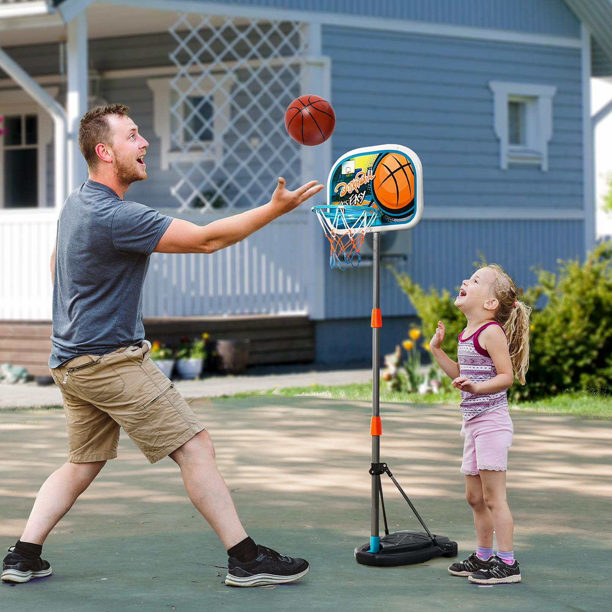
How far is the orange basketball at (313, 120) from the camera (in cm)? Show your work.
Opposite edges: (284, 120), (335, 120)
Actual span ≈ 25.7 cm
Apparent span = 335 − 284 = 51 px
Focal length ≈ 1800 px
Distance from the camera = focal length × actual span / apparent span = 1800 × 25.7 / 51 = 907.1 cm
